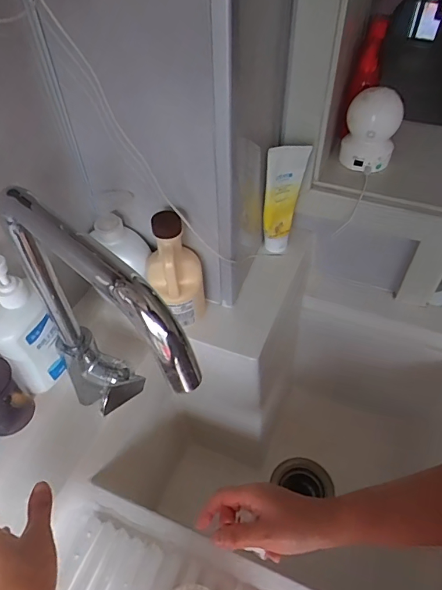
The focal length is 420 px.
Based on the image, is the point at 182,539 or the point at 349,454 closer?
the point at 182,539

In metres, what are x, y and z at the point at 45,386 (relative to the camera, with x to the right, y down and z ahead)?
(-0.216, 0.113, 0.518)

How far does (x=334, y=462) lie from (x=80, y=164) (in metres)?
0.651

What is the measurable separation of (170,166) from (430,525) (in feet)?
1.438

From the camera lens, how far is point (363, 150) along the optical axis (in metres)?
0.641

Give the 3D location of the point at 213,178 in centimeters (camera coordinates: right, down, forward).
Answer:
(-0.9, -12.7, 46.0)

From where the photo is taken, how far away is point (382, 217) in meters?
0.631

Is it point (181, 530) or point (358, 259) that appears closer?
point (181, 530)

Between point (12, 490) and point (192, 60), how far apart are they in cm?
49.9

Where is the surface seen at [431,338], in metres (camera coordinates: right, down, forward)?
(0.342, 0.070, 0.682)

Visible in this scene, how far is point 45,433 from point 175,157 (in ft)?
1.564

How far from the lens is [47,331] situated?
1.580ft

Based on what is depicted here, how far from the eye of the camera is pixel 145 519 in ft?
1.597

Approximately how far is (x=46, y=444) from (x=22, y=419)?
184 millimetres

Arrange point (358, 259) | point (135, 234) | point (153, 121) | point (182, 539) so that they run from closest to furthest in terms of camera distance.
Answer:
point (153, 121)
point (182, 539)
point (135, 234)
point (358, 259)

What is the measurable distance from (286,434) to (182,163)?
1.801ft

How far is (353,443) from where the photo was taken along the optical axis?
2.540 ft

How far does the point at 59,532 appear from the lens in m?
0.486

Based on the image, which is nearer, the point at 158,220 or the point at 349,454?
the point at 158,220

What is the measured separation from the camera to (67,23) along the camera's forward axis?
37.5 cm

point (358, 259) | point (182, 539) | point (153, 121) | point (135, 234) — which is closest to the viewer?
point (153, 121)

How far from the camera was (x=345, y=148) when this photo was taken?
651 millimetres

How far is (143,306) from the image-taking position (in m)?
0.252
